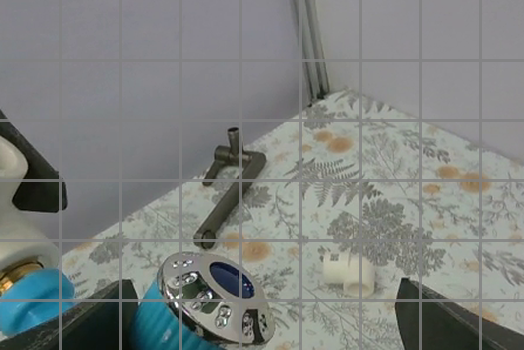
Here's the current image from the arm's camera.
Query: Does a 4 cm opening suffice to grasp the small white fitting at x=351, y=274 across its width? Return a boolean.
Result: False
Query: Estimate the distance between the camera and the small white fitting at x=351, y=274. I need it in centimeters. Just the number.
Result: 50.9
